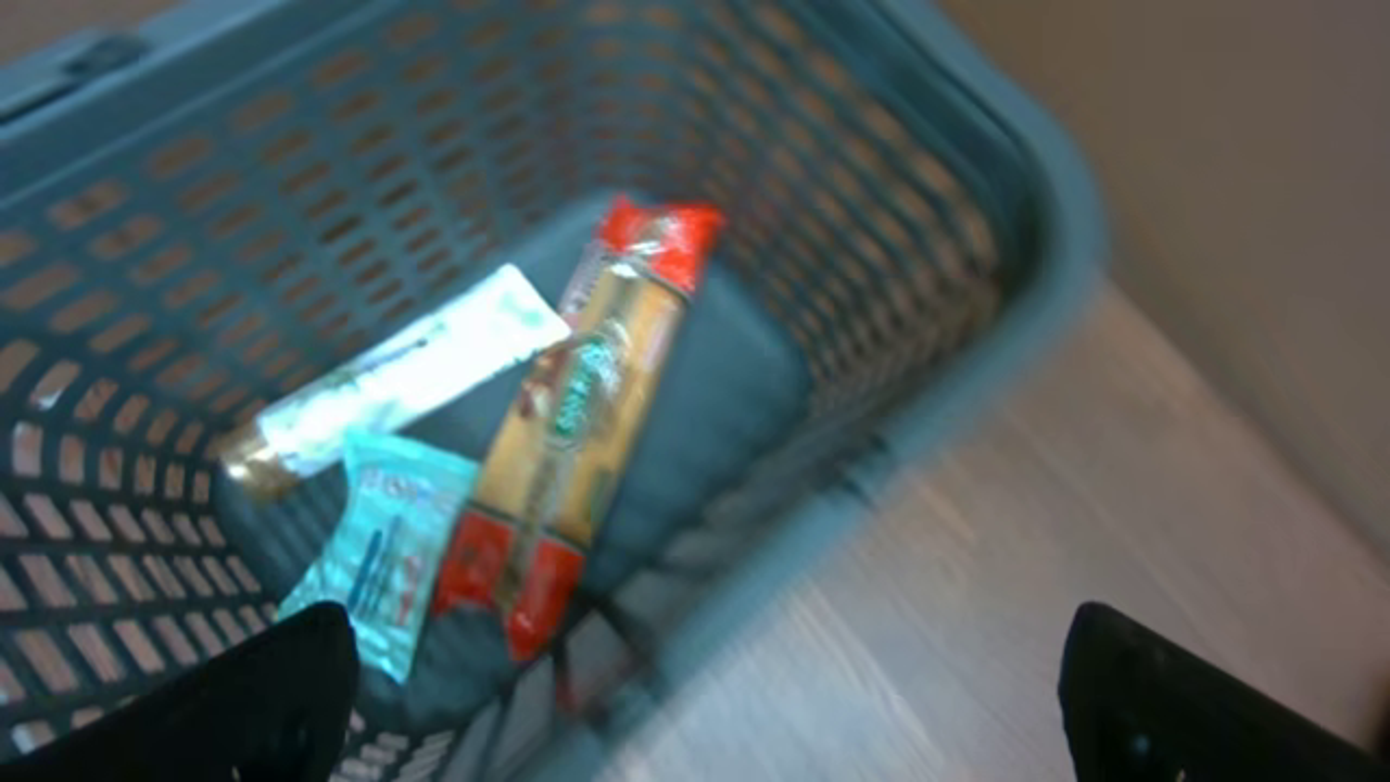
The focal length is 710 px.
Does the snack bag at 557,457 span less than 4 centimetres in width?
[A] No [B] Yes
A
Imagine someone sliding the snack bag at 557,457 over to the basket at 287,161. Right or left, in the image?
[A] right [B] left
B
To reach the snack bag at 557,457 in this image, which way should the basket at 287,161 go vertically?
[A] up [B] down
B
